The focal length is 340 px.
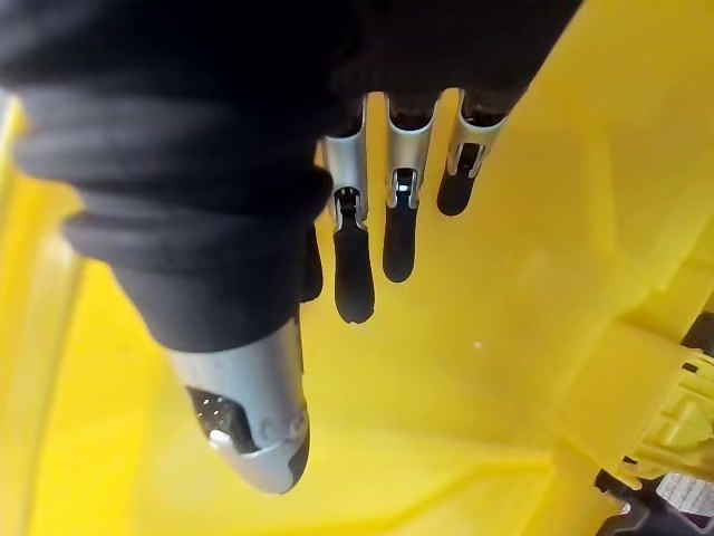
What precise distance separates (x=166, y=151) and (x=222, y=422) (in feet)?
0.18

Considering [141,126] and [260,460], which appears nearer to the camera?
[141,126]

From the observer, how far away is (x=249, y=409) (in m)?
0.07

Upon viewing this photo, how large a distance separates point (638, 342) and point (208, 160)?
0.885ft

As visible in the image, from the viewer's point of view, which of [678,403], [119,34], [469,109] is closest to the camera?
[119,34]

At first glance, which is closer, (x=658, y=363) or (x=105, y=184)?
(x=105, y=184)

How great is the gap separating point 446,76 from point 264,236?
44 millimetres

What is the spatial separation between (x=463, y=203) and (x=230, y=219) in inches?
4.65

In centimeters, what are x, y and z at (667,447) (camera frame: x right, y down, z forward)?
(19.4, 10.1, 20.2)

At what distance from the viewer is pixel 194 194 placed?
4.6cm

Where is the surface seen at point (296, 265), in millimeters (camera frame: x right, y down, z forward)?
(-10, -3, 62)

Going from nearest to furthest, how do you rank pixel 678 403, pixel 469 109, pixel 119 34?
1. pixel 119 34
2. pixel 469 109
3. pixel 678 403

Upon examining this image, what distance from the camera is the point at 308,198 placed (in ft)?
0.18

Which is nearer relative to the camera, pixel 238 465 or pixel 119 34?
pixel 119 34

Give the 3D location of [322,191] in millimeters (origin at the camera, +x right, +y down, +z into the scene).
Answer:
(-4, -15, 58)

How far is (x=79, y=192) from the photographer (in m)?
0.05

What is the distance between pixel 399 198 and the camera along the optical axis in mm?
130

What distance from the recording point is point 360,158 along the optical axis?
0.359ft

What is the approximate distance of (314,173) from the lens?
0.06m

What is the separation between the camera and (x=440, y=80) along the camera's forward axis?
2.44 inches

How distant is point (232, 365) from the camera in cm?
6.4

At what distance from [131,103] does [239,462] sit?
7.2 cm
